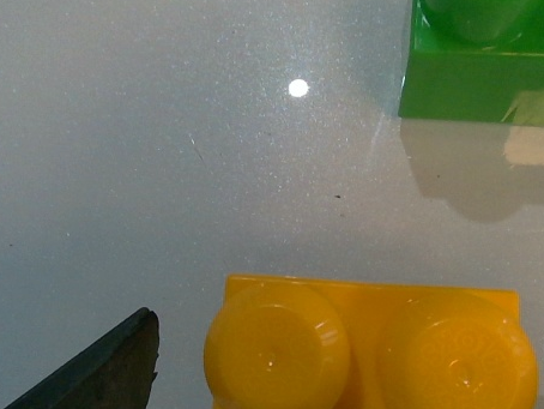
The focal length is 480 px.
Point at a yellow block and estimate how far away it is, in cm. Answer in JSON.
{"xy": [430, 365], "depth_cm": 7.7}
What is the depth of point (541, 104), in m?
0.129
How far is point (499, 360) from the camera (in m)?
0.076
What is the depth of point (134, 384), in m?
0.089
